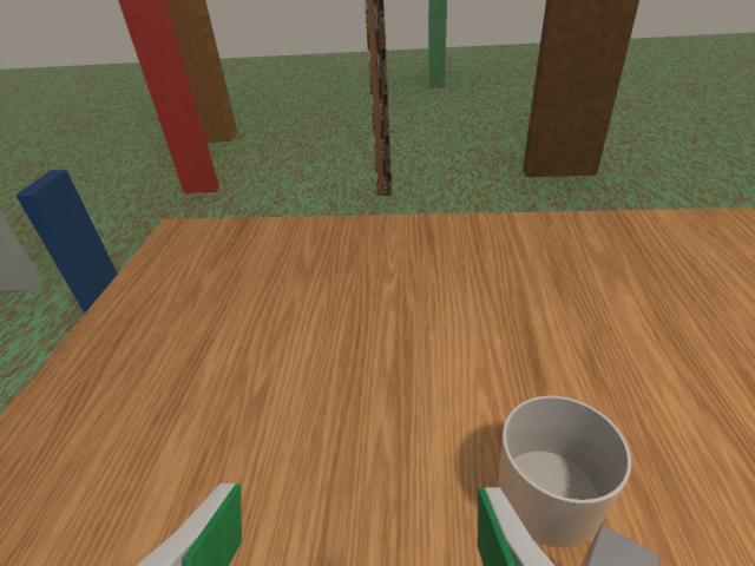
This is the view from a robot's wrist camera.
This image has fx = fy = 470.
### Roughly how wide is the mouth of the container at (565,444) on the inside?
6.1 centimeters.

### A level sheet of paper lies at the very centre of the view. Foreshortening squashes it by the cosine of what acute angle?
52°.

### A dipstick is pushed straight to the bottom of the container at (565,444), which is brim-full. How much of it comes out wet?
5.0 centimeters.

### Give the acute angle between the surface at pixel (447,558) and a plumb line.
90°.

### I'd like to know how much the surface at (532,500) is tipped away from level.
88°.

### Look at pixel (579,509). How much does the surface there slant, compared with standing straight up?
2°.

